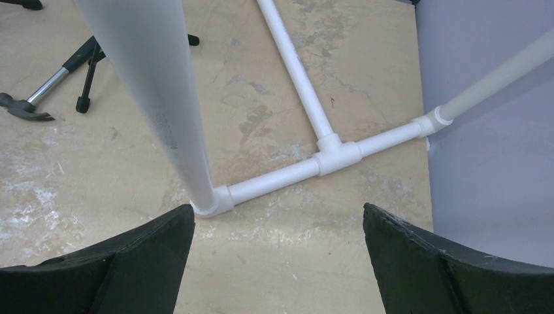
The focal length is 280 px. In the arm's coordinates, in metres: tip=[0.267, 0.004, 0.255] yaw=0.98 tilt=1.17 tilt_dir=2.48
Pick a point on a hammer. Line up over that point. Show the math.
Hammer: pixel (21, 108)
Spot straight below the gripper: (250, 244)
Error right in the picture ≈ -0.299 m
Error up in the picture ≈ 0.160 m
Picture right, in the arm's axes = (cos(yaw), sin(yaw)) = (cos(0.98), sin(0.98)) = (0.557, 0.830)
Picture up, in the arm's axes = (-sin(yaw), cos(yaw)) = (-0.830, 0.557)
Move = error right · picture right + error up · picture up = -0.299 · (0.557, 0.830) + 0.160 · (-0.830, 0.557) = (-0.299, -0.159) m
Goal = tip + move = (0.267, 0.004) + (-0.299, -0.159) = (-0.032, -0.155) m
Length of the move = √((-0.299)² + (-0.159)²) = 0.339 m
Lined up before moving (within 0.02 m)? 0.339 ≥ 0.02, so no
